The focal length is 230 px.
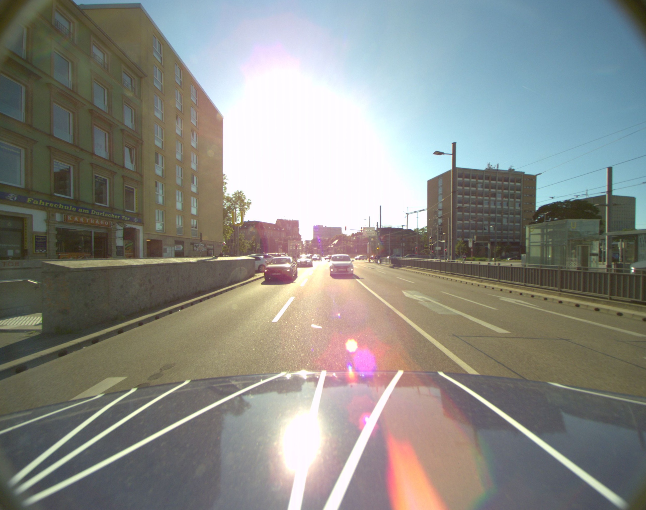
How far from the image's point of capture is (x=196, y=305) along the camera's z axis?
7490 mm

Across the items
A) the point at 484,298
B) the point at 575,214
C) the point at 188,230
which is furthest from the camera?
the point at 575,214

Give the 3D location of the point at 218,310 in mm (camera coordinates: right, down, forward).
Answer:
(-3257, 1652, 7012)

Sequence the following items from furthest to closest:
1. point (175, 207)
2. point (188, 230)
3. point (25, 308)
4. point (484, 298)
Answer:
point (188, 230), point (175, 207), point (484, 298), point (25, 308)

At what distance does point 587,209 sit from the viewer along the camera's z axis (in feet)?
238

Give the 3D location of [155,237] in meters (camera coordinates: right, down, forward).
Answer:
(-15.82, -1.87, 21.22)

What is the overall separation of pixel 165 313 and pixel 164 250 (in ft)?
65.0

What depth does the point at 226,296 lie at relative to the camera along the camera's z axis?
9366 millimetres

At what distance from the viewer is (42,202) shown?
12715 millimetres

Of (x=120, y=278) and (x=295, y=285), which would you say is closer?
(x=120, y=278)

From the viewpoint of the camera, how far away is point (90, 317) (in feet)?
15.2

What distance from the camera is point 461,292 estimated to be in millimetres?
10504

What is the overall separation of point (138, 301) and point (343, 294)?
662cm

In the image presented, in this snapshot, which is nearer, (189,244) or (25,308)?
(25,308)

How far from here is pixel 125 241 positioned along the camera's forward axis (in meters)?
17.6

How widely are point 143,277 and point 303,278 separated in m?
10.3

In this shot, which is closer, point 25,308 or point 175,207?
point 25,308

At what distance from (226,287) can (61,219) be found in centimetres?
1207

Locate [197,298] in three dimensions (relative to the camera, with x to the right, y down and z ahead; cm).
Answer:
(-471, 151, 839)

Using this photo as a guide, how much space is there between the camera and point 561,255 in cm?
1879

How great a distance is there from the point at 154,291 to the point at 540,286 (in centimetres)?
1348

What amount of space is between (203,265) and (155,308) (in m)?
2.71

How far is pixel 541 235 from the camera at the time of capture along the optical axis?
20.4 meters
